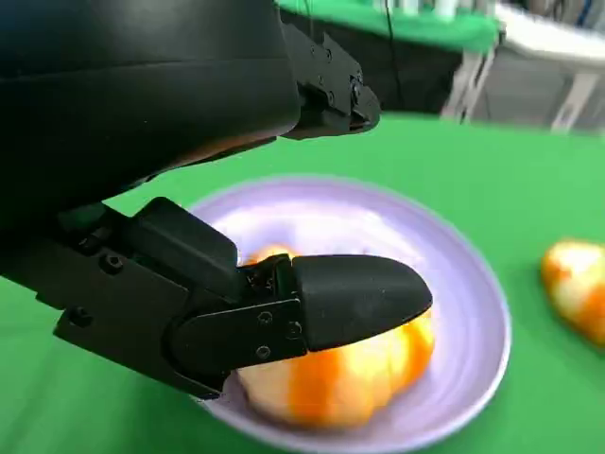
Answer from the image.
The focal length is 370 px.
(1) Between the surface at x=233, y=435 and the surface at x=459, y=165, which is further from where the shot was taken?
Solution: surface at x=459, y=165
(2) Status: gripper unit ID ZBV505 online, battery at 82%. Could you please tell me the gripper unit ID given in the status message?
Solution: ZBV505
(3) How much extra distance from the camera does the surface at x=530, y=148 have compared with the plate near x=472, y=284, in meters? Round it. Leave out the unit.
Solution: 0.25
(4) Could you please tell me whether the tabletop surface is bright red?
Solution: No, it is green.
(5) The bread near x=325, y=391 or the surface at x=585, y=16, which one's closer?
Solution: bread near x=325, y=391
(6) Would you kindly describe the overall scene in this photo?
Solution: A black robotic gripper reaches over a light purple plate on a green surface, with a golden-orange and cream bread-like item on the plate. A similar item sits off to the right, directly on the green surface. The background is blurry, with dark and grey shapes beyond the edge of the surface.
